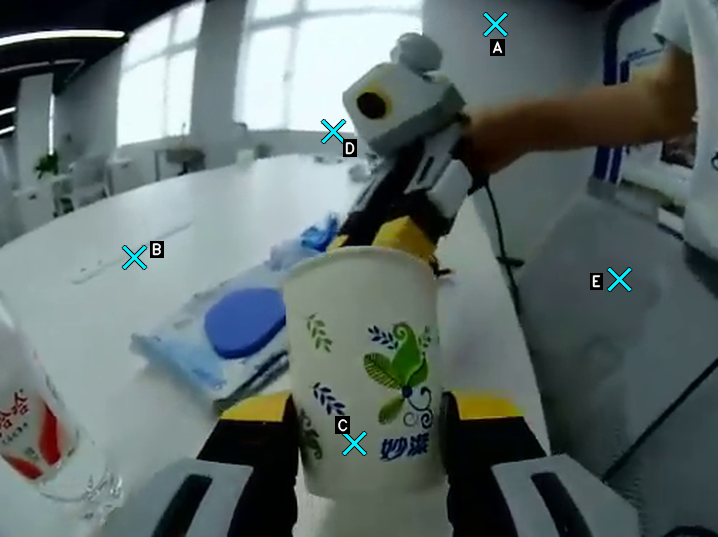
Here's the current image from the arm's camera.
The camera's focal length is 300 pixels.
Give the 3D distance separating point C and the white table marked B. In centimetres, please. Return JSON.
{"value_cm": 46.4}
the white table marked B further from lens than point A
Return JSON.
{"value": false}
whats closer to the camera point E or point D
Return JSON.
{"value": "point E"}
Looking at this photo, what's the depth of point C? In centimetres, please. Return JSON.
{"value_cm": 8.0}
